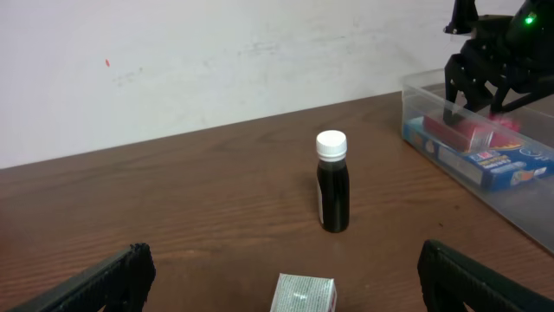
Does the white cap @ x=331, y=139 appear on the left or right relative to the tool tip? Answer in JSON.
Answer: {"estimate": "right"}
Tell me how far the end effector's fingertips are from the blue box @ x=499, y=168. I need it in cm. Answer in JSON.
Answer: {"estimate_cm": 31}
How much more forward travel do the fingers need to be level with the white cap @ x=331, y=139? I need it in cm. Answer in JSON.
Answer: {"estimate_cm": 18}
